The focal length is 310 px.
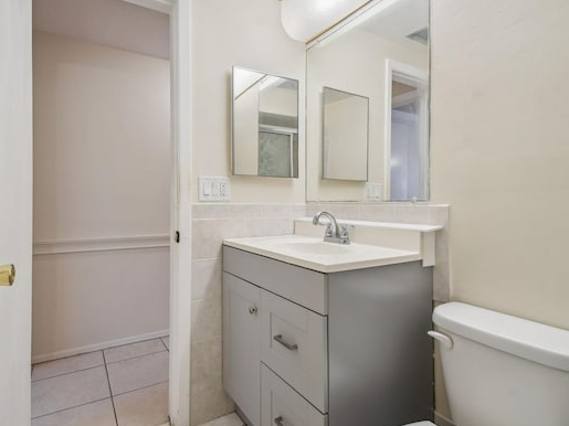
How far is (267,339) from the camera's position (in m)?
1.20

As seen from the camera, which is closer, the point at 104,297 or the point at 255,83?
the point at 255,83

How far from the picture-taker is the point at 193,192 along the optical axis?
1467mm

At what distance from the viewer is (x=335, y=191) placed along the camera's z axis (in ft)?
5.75

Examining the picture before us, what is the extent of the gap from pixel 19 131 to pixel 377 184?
143 cm

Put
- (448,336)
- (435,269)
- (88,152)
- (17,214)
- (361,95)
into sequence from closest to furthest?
(17,214) → (448,336) → (435,269) → (361,95) → (88,152)

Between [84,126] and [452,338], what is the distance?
2473 mm

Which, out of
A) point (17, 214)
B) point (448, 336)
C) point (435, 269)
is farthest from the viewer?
point (435, 269)

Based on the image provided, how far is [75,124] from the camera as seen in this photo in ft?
6.74

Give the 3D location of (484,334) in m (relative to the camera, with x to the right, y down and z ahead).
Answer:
(0.57, 0.35, 0.94)

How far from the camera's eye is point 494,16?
110cm

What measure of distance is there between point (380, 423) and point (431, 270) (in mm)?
577

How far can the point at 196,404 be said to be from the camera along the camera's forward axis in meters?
1.47

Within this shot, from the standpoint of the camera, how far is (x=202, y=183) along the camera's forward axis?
1.49 meters

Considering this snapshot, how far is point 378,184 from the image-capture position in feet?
4.99

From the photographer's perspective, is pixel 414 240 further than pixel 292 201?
No

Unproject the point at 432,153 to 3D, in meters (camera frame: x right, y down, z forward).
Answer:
(0.59, -0.24, 1.29)

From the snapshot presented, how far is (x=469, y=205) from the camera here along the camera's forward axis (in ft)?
3.87

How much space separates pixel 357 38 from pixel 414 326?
1396mm

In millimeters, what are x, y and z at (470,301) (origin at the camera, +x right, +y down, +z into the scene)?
(670, 324, 1183)

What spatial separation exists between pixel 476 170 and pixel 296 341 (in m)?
0.88

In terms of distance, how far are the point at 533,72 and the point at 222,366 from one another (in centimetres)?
173
